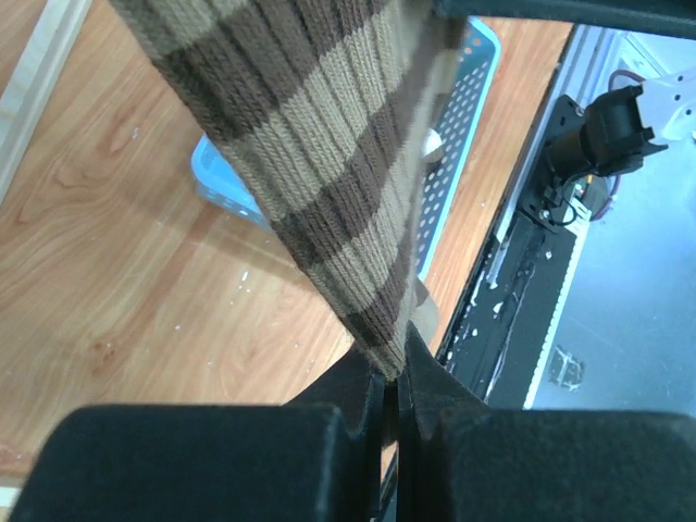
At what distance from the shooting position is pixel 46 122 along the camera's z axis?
1.298 ft

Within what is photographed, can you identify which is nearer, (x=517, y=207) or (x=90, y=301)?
(x=90, y=301)

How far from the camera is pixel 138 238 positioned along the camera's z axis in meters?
0.407

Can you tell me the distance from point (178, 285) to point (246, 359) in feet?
0.281

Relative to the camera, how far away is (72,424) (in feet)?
0.118

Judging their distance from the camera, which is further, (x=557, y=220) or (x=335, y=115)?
(x=557, y=220)

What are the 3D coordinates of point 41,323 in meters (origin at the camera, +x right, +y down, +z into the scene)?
(-0.228, 0.047, 0.374)

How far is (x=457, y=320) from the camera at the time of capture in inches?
20.30

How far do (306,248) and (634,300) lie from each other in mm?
693

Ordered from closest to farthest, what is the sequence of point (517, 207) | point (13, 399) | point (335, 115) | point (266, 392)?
point (335, 115)
point (13, 399)
point (266, 392)
point (517, 207)

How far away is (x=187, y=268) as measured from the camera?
0.418 meters

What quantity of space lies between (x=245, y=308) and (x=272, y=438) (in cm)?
40.7

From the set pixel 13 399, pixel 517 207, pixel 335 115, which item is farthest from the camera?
pixel 517 207

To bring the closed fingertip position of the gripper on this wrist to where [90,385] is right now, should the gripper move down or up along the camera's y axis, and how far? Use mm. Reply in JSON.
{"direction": "down", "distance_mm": 76}

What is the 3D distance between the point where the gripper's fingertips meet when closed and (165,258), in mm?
313

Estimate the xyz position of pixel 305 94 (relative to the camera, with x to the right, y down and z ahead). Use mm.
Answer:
(-6, -22, 64)

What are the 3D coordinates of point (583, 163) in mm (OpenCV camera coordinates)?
(289, -119, 548)

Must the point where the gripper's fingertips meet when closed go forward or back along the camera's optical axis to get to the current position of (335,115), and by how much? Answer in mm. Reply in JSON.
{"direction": "back", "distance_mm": 79}

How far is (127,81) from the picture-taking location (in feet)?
1.389

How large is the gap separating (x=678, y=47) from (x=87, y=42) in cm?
82.7

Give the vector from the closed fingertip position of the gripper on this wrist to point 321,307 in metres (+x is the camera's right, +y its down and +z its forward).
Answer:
(-0.039, 0.024, 0.308)

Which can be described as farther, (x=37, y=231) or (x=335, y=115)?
(x=37, y=231)

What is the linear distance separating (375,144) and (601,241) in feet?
2.104

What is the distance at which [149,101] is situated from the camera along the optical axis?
1.401 feet

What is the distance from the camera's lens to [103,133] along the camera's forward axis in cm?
41.0

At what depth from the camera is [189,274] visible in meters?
0.417

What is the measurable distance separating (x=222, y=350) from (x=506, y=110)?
1.468 feet
